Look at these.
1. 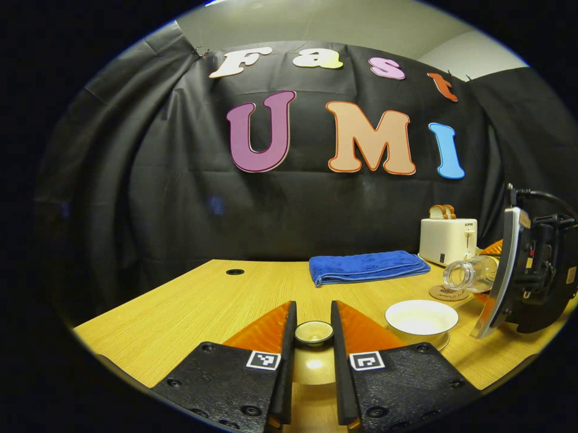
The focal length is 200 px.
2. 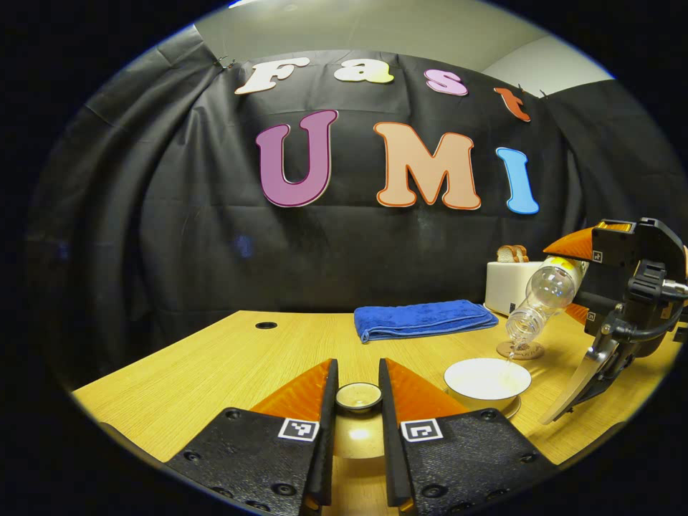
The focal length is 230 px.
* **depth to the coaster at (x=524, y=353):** 24.9 cm.
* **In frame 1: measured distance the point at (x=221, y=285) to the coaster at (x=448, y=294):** 48.8 cm.
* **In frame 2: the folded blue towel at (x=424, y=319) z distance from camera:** 48.8 cm.
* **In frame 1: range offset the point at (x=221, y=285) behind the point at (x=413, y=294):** 10.6 cm.
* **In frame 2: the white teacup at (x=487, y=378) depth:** 14.3 cm.
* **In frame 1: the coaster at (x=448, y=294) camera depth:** 24.5 cm.
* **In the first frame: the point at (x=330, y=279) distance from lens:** 42.8 cm.
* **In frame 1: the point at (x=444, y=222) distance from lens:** 42.0 cm.
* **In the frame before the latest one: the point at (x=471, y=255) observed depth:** 34.3 cm.
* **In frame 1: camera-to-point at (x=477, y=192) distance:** 52.9 cm.
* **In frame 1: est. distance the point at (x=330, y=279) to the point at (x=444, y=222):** 37.9 cm.
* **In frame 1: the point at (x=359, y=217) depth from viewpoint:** 60.7 cm.
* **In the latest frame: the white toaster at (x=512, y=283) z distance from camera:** 45.6 cm.
